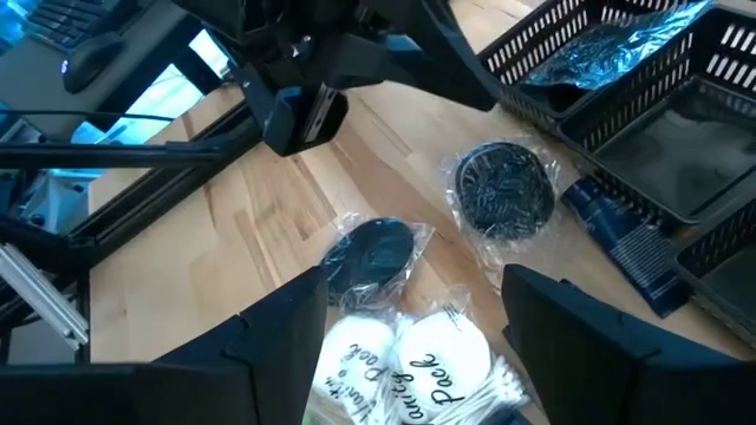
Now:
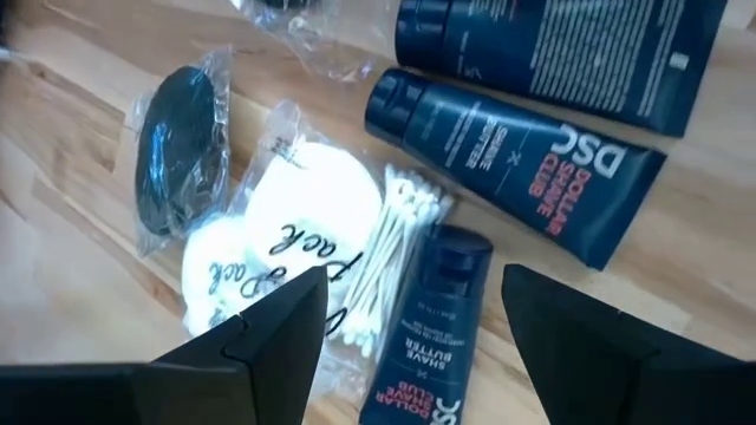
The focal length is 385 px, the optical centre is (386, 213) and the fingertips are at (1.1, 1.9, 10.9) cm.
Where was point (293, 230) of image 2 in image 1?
[432, 359]
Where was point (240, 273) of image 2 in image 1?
[372, 361]
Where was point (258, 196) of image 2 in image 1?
[417, 328]
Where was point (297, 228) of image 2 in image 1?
[435, 359]
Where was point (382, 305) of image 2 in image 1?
out of view
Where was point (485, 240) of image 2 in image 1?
out of view
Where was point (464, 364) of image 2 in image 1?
out of view
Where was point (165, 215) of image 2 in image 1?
[341, 295]
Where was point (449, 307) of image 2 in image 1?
out of view
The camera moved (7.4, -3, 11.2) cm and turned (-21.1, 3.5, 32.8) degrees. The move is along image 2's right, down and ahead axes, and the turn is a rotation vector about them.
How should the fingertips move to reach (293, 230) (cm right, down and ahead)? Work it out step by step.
In image 1: (432, 359)
Lens distortion: small
Without the rotation = (432, 359) rotated by (21.1, -3.5, -32.8) degrees = (436, 179)
Parallax in x = 436 - 293 = 143 px
Pixels from centre = 436 - 386 = 50 px
Depth = (focal length * move right - pixels from centre * move ahead) / parallax = (385 * 7.4 - 50 * 11.2) / 143 = (2849 - 560) / 143 = 2289 / 143 = 16.0 cm
Right of the camera = (x - centre x) * depth / focal length = (293 - 386) * 16.0 / 385 = -3.9 cm
Down from the camera = (y - centre y) * depth / focal length = (230 - 213) * 16.0 / 385 = 0.7 cm
From the fingertips = (right, down, depth) - fingertips = (-3.9, 0.7, 16.0) - (1.1, 1.9, 10.9) = (-5.0, -1.2, 5.1) cm
Between the fingers? no
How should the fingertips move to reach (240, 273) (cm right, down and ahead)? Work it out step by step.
In image 1: (372, 361)
Lens distortion: small
Without the rotation = (372, 361) rotated by (21.1, -3.5, -32.8) degrees = (390, 211)
Parallax in x = 390 - 240 = 150 px
Pixels from centre = 390 - 386 = 4 px
Depth = (focal length * move right - pixels from centre * move ahead) / parallax = (385 * 7.4 - 4 * 11.2) / 150 = (2849 - 44.8) / 150 = 2804.2 / 150 = 18.7 cm
Right of the camera = (x - centre x) * depth / focal length = (240 - 386) * 18.7 / 385 = -7.1 cm
Down from the camera = (y - centre y) * depth / focal length = (273 - 213) * 18.7 / 385 = 2.9 cm
From the fingertips = (right, down, depth) - fingertips = (-7.1, 2.9, 18.7) - (1.1, 1.9, 10.9) = (-8.2, 1.0, 7.8) cm
Between the fingers? no
